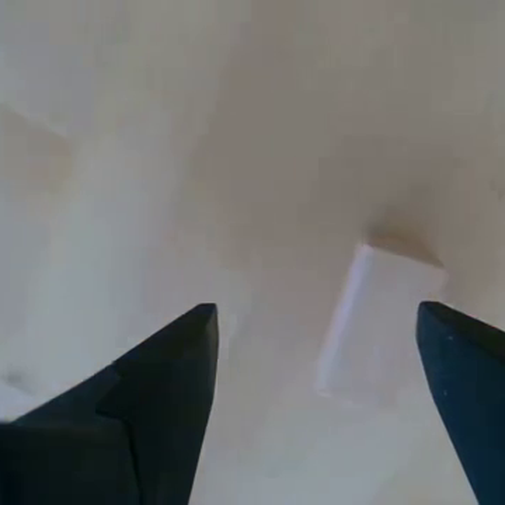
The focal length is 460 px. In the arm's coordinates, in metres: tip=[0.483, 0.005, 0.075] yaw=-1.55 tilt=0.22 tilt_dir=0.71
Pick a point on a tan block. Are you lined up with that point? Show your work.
Tan block: pixel (369, 321)
Where the gripper would land: (326, 262)
Offset right in the image ≈ 0.017 m
Offset up in the image ≈ -0.017 m
Image right, in the arm's axes = (cos(yaw), sin(yaw)) = (cos(-1.55), sin(-1.55)) = (0.021, -1.000)
Image up, in the arm's axes = (-sin(yaw), cos(yaw)) = (1.000, 0.021)
Move = offset right · image right + offset up · image up = 0.017 · (0.021, -1.000) + (-0.017) · (1.000, 0.021) = (-0.017, -0.017) m
Goal = tip + move = (0.483, 0.005) + (-0.017, -0.017) = (0.466, -0.012) m
Distance to move = √((-0.017)² + (-0.017)²) = 0.024 m
Lined up (within 0.02 m)? 0.024 ≥ 0.02, so no
